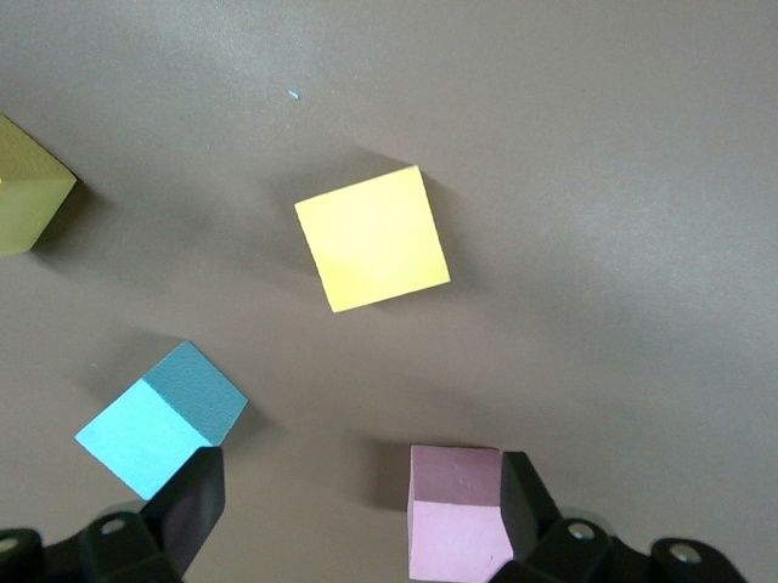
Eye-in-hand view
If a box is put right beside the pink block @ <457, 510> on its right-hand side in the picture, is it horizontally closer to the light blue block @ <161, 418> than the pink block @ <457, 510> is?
no
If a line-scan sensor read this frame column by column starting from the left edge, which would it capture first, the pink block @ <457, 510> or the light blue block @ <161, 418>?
the light blue block
